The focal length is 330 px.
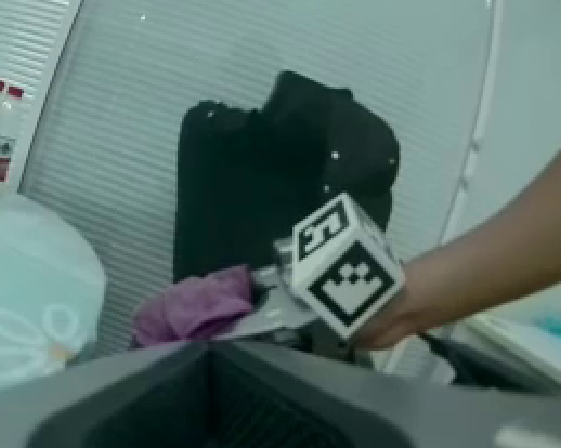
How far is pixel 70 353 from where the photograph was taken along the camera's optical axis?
0.821ft

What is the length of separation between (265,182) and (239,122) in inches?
4.77

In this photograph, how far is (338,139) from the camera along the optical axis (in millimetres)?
634

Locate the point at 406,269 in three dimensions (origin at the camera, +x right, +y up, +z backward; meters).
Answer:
(0.104, -0.038, -0.275)

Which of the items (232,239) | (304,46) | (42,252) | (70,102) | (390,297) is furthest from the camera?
(304,46)

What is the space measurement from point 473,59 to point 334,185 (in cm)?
67.3

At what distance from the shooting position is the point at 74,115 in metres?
0.664

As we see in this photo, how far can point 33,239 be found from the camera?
421mm

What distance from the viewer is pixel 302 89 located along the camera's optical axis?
1.934 ft

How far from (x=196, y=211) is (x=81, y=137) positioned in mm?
415

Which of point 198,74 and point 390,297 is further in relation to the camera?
point 198,74

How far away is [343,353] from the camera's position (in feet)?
0.914

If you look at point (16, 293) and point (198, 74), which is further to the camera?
point (198, 74)

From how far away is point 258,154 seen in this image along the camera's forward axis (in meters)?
0.579

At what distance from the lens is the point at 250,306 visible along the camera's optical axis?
1.016ft

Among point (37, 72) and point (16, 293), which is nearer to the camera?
point (16, 293)

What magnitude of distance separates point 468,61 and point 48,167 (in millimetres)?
1210

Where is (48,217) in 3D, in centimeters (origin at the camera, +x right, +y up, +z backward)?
(-45.1, 0.3, -53.7)

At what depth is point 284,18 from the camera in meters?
0.739

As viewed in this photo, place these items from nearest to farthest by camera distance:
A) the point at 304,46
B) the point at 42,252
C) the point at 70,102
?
the point at 42,252 → the point at 70,102 → the point at 304,46

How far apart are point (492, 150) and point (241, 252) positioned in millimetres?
836

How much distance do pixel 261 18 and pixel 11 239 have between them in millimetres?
741

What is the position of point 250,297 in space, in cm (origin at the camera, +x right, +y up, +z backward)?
(-2.8, -7.3, -32.3)
